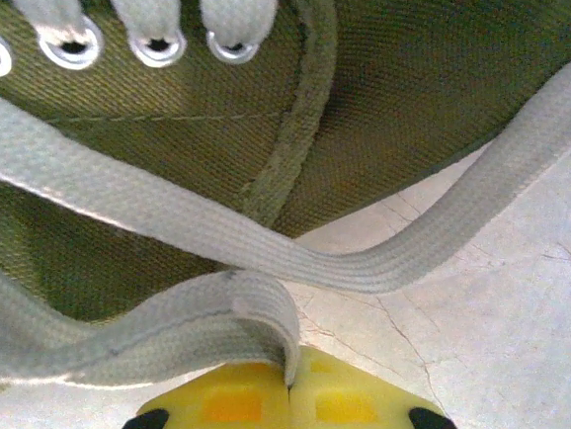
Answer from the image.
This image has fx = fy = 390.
Which object lies further away from the lens, the spot at pixel [417, 39] or the spot at pixel [25, 412]? Answer: I'd go with the spot at pixel [25, 412].
What's the camera's distance to the spot at pixel [73, 110]? [mm] Answer: Around 65 millimetres.
Does the spot at pixel [326, 132] or the spot at pixel [465, 331] sit farther from the camera? Answer: The spot at pixel [465, 331], by depth.
Let me know the depth of the spot at pixel [189, 160]. [mm] Answer: The depth is 74 millimetres.
Does the gap between the lens and the spot at pixel [87, 144] exceed 48 millimetres? Answer: yes
